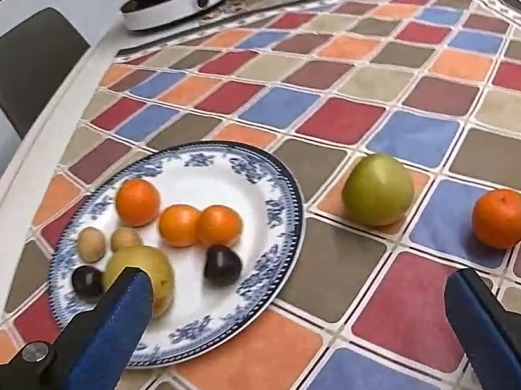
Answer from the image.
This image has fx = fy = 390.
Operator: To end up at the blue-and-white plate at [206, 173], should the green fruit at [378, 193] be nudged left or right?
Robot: Left
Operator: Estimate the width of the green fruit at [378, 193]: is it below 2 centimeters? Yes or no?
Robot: No
